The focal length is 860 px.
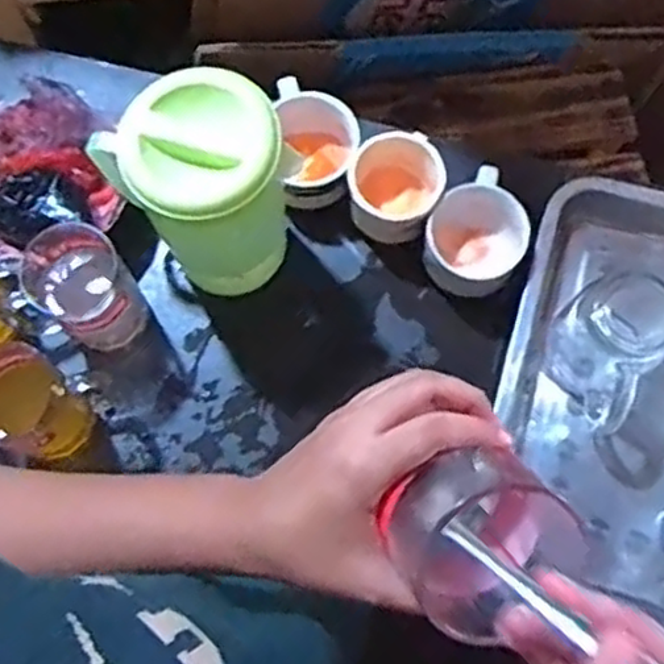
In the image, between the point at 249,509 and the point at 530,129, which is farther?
the point at 530,129

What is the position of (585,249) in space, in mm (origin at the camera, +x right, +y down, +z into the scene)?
(223, -73, 765)

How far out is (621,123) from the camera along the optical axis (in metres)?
0.933

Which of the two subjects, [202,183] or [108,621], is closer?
[108,621]

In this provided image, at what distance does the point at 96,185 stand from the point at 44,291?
126 millimetres

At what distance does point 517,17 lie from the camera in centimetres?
98.3

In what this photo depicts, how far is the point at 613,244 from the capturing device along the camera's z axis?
768 mm

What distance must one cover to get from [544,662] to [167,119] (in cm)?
41.0

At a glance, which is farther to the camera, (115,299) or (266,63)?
(266,63)

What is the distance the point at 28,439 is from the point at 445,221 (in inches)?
15.34

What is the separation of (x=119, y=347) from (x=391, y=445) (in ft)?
1.305

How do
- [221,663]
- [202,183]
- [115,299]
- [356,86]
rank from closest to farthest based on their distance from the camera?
[221,663] → [202,183] → [115,299] → [356,86]

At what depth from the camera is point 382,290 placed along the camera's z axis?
75.8 centimetres

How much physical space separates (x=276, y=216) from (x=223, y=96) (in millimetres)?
125

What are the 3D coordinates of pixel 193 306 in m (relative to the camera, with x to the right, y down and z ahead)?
(-0.124, -0.023, 0.764)

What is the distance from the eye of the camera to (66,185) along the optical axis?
0.754 m

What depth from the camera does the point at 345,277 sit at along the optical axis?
758 millimetres

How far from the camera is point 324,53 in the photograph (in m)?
0.840

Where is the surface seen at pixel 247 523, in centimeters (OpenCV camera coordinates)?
(-4.2, 9.4, 42.4)

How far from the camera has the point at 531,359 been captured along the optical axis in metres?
0.737

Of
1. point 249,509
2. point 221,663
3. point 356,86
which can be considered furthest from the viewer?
point 356,86

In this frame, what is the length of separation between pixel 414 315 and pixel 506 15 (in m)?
0.434

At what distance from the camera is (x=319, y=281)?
759mm
